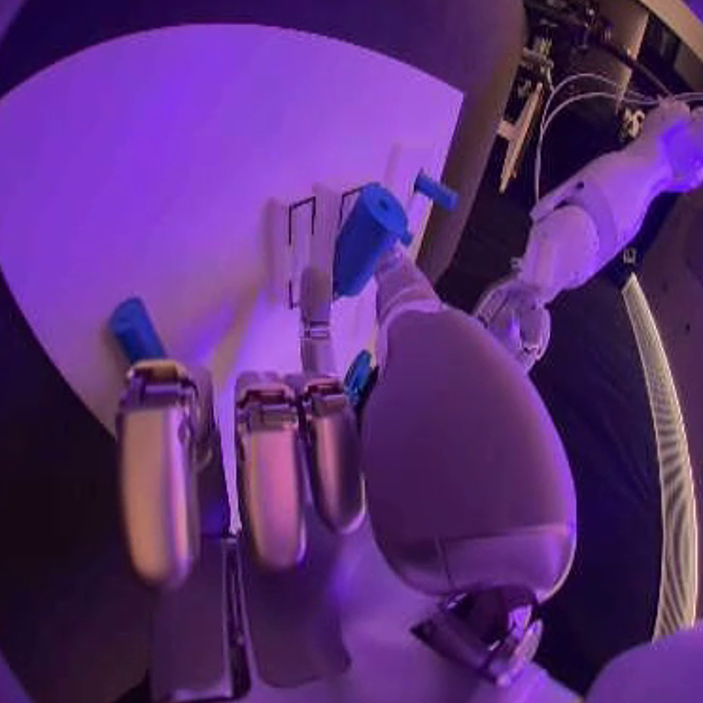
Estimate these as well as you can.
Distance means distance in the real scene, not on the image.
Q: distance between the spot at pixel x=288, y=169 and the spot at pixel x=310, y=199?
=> 18 millimetres.
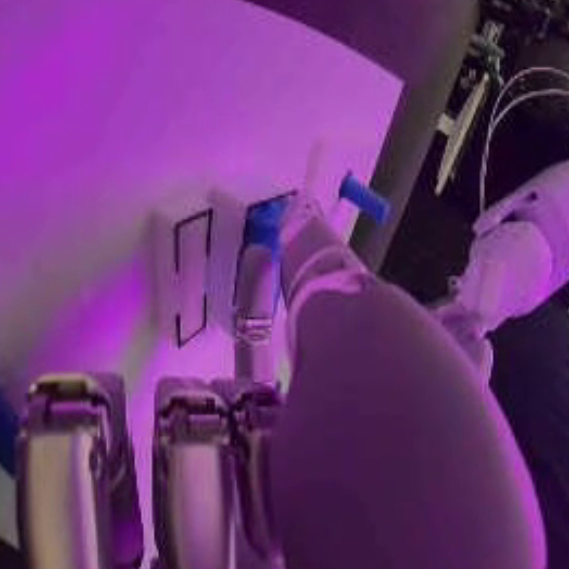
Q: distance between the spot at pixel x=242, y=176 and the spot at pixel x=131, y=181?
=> 61 millimetres.
